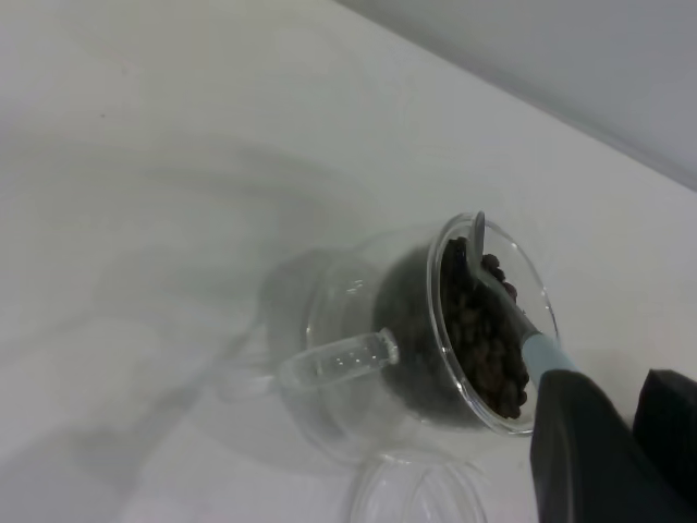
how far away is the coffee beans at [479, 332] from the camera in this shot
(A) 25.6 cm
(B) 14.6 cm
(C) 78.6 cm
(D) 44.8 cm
A
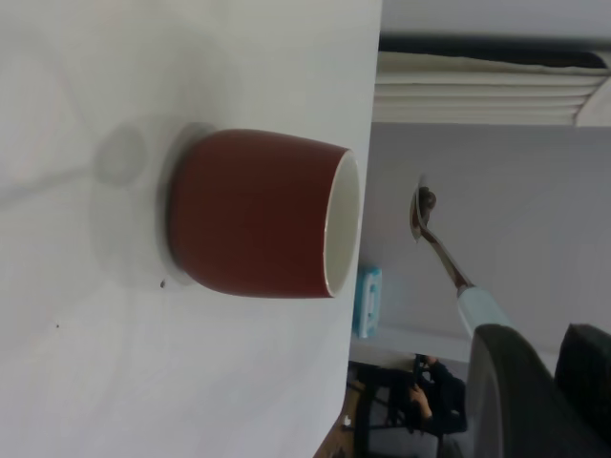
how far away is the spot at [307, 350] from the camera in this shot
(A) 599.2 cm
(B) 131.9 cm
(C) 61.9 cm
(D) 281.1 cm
C
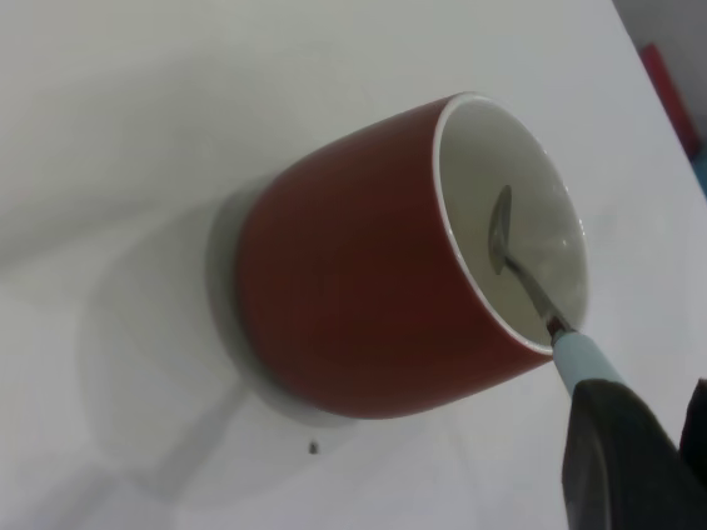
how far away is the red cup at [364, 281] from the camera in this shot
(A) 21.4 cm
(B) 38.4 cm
A
